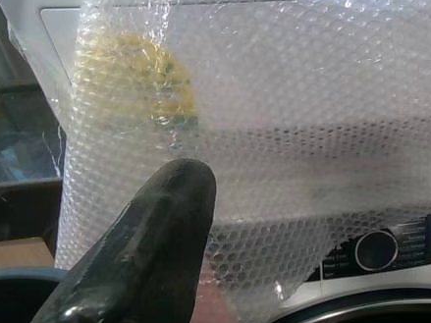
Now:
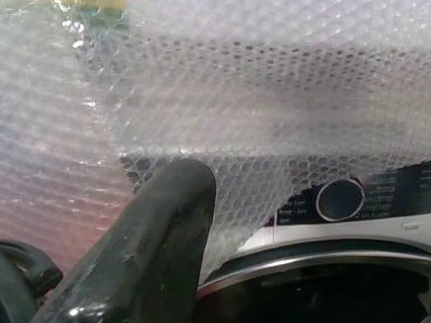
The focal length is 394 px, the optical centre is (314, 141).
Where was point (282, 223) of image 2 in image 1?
[327, 277]
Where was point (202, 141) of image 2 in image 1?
[257, 207]
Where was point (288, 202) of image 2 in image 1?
[330, 256]
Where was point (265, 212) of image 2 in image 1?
[310, 263]
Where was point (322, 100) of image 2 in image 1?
[347, 166]
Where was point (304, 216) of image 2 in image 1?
[346, 268]
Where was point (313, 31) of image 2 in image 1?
[332, 115]
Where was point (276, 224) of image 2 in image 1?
[322, 278]
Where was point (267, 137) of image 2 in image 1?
[306, 200]
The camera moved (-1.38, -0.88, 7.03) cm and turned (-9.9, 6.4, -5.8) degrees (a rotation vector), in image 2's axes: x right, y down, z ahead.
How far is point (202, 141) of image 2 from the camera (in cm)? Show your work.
In image 1: (257, 207)
Lens distortion: small
Without the rotation = (257, 207) rotated by (9.9, -6.4, 5.8) degrees = (209, 131)
Disparity in y = 131 - 141 = -10 px
Pixels from centre = 131 - 141 = -10 px
Depth = (focal length · move down - pixels from centre · move ahead) / disparity = (394 · (-0.88) - (-10) · 7.03) / (-10) = (-346.72 - (-70.3)) / (-10) = -276.42 / (-10) = 27.6 cm
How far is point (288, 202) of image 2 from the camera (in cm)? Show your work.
In image 1: (330, 256)
Lens distortion: small
Without the rotation = (330, 256) rotated by (9.9, -6.4, 5.8) degrees = (278, 184)
Disparity in y = 184 - 202 = -18 px
Pixels from centre = 184 - 141 = 43 px
Depth = (focal length · move down - pixels from centre · move ahead) / disparity = (394 · (-0.88) - 43 · 7.03) / (-18) = (-346.72 - 302.29) / (-18) = -649.01 / (-18) = 36.1 cm
